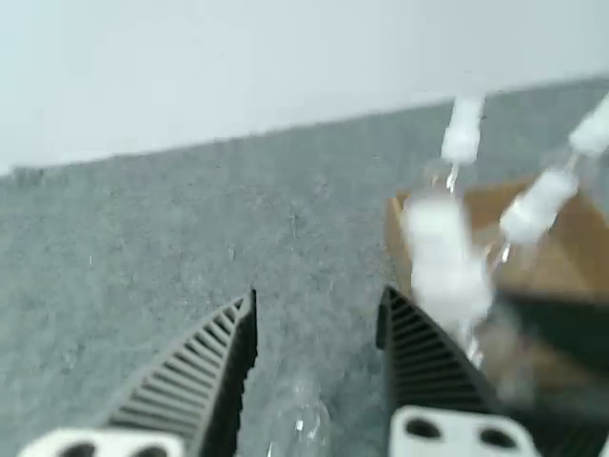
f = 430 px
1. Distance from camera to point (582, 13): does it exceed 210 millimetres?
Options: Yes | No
Yes
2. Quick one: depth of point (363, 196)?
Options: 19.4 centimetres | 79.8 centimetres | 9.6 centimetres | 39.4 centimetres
39.4 centimetres
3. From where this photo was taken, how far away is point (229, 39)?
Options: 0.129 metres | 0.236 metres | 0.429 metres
0.429 metres
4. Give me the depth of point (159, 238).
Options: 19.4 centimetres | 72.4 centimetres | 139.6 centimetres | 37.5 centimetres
37.5 centimetres
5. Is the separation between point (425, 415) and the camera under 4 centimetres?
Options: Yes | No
No
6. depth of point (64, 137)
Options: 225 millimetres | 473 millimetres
473 millimetres
